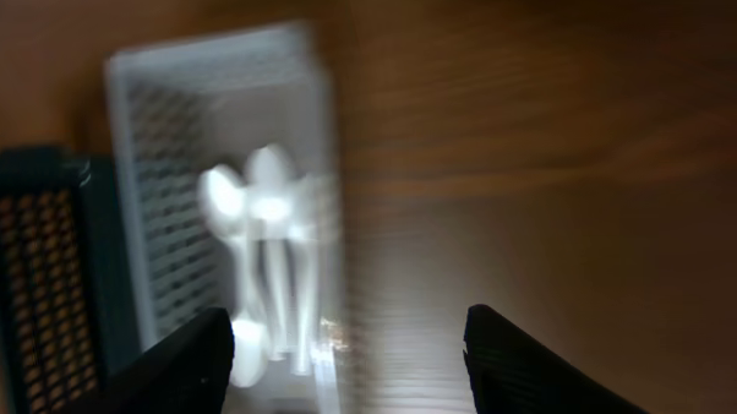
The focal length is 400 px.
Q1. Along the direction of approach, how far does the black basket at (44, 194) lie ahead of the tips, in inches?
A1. ~8.7 inches

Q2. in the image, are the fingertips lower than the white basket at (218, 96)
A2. yes

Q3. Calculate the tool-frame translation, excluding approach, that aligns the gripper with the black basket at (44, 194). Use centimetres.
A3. 24.6 centimetres to the left, 6.5 centimetres down

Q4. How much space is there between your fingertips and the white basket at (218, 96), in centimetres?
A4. ~27.1 centimetres

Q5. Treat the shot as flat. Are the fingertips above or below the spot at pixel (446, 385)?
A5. above

